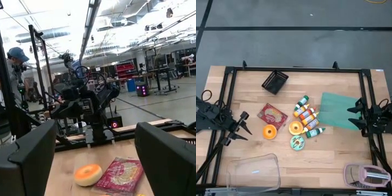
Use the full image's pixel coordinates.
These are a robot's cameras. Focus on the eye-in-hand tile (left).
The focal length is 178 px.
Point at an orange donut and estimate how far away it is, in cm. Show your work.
Location: (87, 174)
Edge pixels: (74, 179), (102, 171)
Size in pixels = sqrt((102 - 74)**2 + (179 - 171)**2) = 29 px
Physical size ~ 8.5 cm
Depth = focal length * physical size / size in pixels = 178 * 8.5 / 29 = 52.2 cm
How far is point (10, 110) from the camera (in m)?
0.767
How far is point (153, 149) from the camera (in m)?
0.083
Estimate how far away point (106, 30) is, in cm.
544.3
